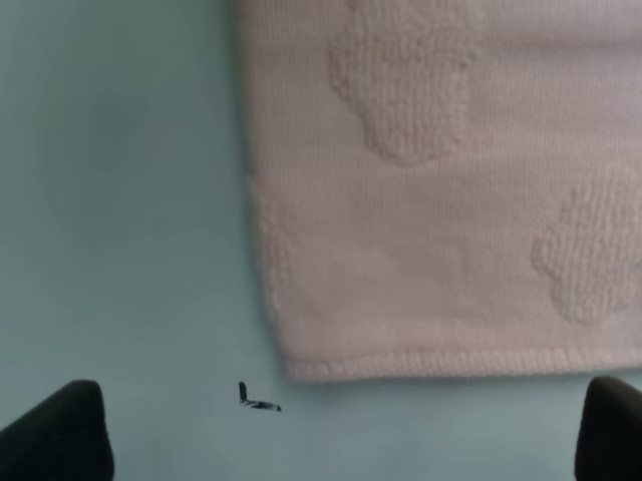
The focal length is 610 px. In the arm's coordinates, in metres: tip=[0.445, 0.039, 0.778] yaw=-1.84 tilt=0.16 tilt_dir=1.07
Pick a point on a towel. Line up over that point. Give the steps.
Towel: pixel (452, 200)
Where the gripper would land: (348, 318)
Offset right in the image ≈ 0.023 m
Offset up in the image ≈ 0.030 m
Image right, in the arm's axes = (cos(yaw), sin(yaw)) = (cos(-1.84), sin(-1.84)) = (-0.266, -0.964)
Image up, in the arm's axes = (-sin(yaw), cos(yaw)) = (0.964, -0.266)
Move = offset right × image right + offset up × image up = 0.023 × (-0.266, -0.964) + 0.030 × (0.964, -0.266) = (0.023, -0.030) m
New position = tip + move = (0.445, 0.039) + (0.023, -0.030) = (0.468, 0.009) m
Length of the move = √(0.023² + (-0.030)²) = 0.038 m
Already lined up (within 0.02 m)? 0.038 ≥ 0.02, so no
